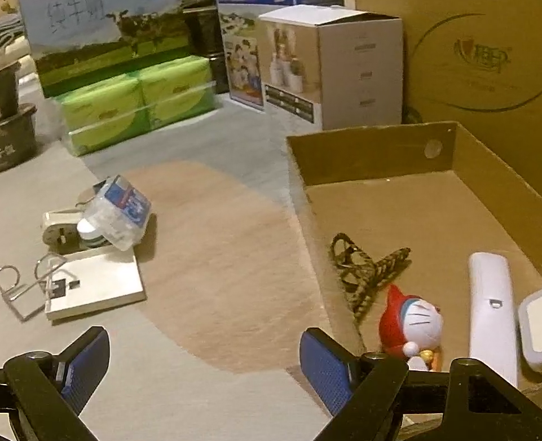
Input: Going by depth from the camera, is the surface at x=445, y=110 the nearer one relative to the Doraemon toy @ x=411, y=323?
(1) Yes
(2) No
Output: (2) No
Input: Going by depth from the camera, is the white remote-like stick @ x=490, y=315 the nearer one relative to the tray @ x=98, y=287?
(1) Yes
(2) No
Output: (1) Yes
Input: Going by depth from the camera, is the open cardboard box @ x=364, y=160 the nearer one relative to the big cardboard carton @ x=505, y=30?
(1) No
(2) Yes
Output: (1) No
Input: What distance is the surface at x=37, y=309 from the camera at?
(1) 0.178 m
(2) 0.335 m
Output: (2) 0.335 m
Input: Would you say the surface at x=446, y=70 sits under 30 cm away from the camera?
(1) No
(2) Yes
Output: (1) No
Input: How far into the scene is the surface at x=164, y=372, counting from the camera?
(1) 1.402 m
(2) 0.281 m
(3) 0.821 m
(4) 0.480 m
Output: (2) 0.281 m
